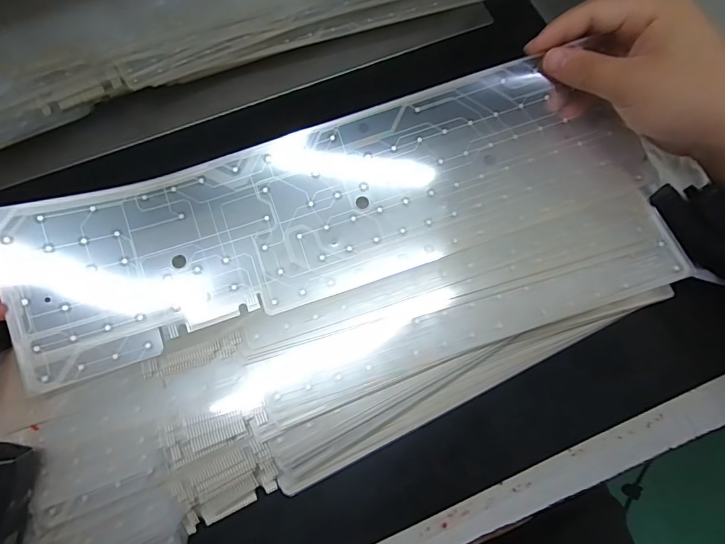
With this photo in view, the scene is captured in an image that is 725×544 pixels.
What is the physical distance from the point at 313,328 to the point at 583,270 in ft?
0.591

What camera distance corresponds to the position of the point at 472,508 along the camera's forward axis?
0.266 m

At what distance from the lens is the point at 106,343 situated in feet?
0.866

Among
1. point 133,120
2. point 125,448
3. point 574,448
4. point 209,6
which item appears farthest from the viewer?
point 133,120

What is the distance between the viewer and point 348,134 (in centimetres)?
29.4

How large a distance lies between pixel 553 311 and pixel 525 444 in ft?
0.283

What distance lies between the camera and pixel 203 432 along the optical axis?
255 mm

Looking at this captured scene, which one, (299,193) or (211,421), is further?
(299,193)

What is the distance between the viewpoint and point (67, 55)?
0.320 meters

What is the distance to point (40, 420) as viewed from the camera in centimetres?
25.7

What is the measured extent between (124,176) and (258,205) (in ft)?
0.594

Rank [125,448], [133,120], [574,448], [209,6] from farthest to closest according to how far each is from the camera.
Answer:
1. [133,120]
2. [209,6]
3. [574,448]
4. [125,448]

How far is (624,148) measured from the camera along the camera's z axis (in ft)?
1.017

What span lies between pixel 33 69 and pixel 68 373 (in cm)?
22.7

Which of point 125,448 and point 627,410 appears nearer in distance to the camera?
point 125,448

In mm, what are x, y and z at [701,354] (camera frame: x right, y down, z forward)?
(235, 57, 300)

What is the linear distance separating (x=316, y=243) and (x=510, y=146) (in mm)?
152

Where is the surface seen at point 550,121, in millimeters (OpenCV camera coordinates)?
(133, -106, 304)

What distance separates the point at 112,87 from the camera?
31.7cm

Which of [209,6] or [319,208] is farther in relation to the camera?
[209,6]

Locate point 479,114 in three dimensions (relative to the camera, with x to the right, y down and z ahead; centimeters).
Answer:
(8.1, -10.9, 29.8)

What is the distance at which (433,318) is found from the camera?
27.3 cm

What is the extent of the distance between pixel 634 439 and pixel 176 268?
312 mm
